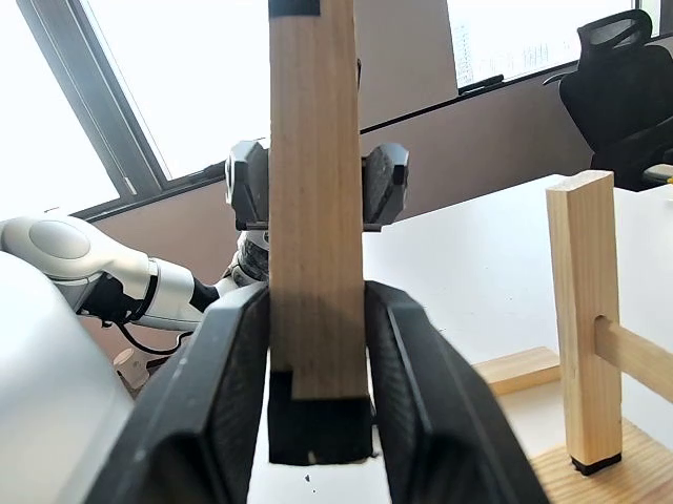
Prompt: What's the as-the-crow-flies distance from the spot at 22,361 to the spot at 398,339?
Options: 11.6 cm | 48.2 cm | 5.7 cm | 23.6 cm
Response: 23.6 cm

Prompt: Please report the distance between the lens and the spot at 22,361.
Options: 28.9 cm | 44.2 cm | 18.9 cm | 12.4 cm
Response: 18.9 cm

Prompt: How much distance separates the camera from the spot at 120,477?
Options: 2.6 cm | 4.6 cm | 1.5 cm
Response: 4.6 cm

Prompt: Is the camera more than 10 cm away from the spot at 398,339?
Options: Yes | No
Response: No

